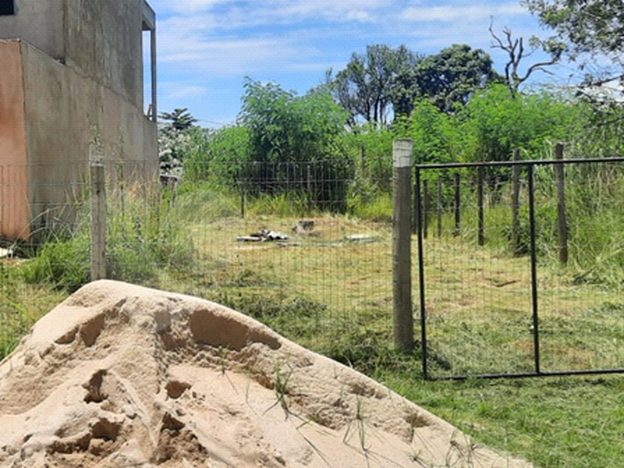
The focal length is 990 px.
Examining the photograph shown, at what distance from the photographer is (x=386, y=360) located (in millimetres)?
8005

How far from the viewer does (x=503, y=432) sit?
6225mm

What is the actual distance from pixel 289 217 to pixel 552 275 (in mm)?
3931

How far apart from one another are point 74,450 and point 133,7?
22617 millimetres

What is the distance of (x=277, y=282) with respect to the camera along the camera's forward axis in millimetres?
10851

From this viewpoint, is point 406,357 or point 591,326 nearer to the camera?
point 406,357

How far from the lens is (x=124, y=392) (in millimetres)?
4209

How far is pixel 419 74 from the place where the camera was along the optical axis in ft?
189

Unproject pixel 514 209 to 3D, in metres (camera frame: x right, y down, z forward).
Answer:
(2.79, -0.33, 14.44)

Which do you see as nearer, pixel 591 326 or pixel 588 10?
pixel 591 326

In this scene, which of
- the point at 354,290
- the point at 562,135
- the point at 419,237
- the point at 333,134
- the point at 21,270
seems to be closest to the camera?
the point at 419,237

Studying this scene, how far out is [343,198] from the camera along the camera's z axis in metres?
10.2

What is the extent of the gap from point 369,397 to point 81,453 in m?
1.65

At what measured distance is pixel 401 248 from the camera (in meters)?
8.14

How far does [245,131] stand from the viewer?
2818 centimetres

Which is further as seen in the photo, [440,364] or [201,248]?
[201,248]

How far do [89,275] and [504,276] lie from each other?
634 cm

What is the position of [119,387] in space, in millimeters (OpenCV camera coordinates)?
(-838, 673, 4225)

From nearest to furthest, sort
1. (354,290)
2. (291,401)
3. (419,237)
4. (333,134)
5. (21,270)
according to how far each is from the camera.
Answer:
(291,401) → (419,237) → (21,270) → (354,290) → (333,134)

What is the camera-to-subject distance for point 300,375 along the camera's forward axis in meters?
4.94

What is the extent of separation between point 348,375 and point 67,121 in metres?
12.7

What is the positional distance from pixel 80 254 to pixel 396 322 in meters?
3.15

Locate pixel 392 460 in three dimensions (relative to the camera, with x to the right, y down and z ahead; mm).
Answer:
(364, 1047, 4644)
